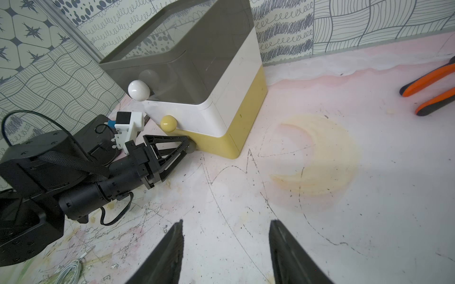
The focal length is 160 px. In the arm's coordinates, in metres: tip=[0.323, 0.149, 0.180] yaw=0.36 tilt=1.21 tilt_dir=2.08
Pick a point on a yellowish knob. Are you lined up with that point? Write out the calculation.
Yellowish knob: pixel (168, 123)
Spot straight below the gripper: (270, 262)
Error right in the image ~ -0.126 m
Error up in the image ~ 0.176 m
Image right, in the arm's axes = (cos(yaw), sin(yaw)) = (cos(0.36), sin(0.36)) = (0.936, 0.352)
Image up, in the arm's axes = (-sin(yaw), cos(yaw)) = (-0.352, 0.936)
Move = error right * image right + error up * image up = -0.126 * (0.936, 0.352) + 0.176 * (-0.352, 0.936) = (-0.180, 0.120) m
New position = tip + move = (0.323, 0.149) + (-0.180, 0.120) = (0.143, 0.269) m
Length of the move = sqrt((-0.180)**2 + 0.120**2) = 0.216 m
Lined up (within 0.02 m)? 0.216 >= 0.02, so no
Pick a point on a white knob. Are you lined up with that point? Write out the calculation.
White knob: pixel (138, 88)
Spot straight below the gripper: (270, 262)
Error right in the image ~ -0.127 m
Error up in the image ~ 0.174 m
Image right, in the arm's axes = (cos(yaw), sin(yaw)) = (cos(0.36), sin(0.36)) = (0.936, 0.352)
Image up, in the arm's axes = (-sin(yaw), cos(yaw)) = (-0.352, 0.936)
Move = error right * image right + error up * image up = -0.127 * (0.936, 0.352) + 0.174 * (-0.352, 0.936) = (-0.180, 0.118) m
New position = tip + move = (0.323, 0.149) + (-0.180, 0.118) = (0.143, 0.267) m
Length of the move = sqrt((-0.180)**2 + 0.118**2) = 0.215 m
Lined up (within 0.02 m)? 0.215 >= 0.02, so no
